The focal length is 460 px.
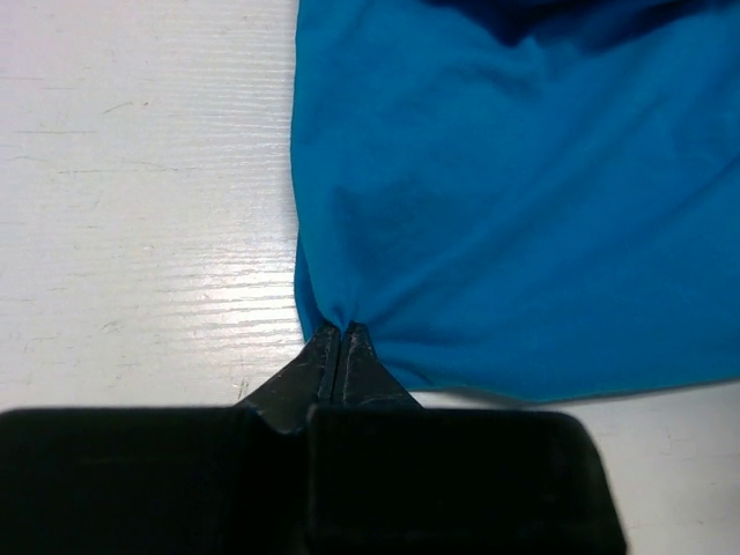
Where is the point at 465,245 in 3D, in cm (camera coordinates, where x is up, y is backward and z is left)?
(1.3, -16.3, -3.7)

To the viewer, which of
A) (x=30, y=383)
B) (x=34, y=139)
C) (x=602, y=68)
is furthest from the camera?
(x=602, y=68)

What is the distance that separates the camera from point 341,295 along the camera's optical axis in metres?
0.150

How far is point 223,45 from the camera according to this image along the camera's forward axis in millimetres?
182

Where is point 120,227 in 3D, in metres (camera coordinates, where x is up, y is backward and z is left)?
(0.019, -0.160, 0.085)

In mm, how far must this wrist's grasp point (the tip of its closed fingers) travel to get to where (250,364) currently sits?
34

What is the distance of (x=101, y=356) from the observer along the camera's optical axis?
0.149 metres

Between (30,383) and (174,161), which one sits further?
(174,161)

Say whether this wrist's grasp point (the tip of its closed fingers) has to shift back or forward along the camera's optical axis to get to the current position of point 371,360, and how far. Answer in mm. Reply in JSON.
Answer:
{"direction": "back", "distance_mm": 43}

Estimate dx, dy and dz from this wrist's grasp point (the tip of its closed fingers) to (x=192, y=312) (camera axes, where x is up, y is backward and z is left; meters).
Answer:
(0.006, -0.005, 0.052)

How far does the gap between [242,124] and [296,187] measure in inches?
1.46

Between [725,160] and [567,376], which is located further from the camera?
[725,160]

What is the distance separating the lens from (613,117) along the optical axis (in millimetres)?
180

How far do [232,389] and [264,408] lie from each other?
77 millimetres

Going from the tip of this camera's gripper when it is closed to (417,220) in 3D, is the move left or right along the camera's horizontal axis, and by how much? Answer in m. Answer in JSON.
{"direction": "right", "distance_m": 0.026}

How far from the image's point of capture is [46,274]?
0.503 ft

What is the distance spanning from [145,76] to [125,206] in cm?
5.5

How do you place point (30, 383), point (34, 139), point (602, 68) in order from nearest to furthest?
point (30, 383) → point (34, 139) → point (602, 68)

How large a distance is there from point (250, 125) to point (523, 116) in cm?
10.8

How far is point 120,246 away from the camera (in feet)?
0.518

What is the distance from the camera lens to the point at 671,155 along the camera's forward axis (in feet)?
0.592

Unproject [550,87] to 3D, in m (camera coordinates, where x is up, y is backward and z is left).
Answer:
(0.081, -0.186, -0.079)

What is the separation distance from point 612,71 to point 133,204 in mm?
199

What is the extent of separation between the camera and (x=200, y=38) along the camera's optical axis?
18.2 centimetres

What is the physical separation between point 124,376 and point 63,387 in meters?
0.019

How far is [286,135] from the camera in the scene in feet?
0.573
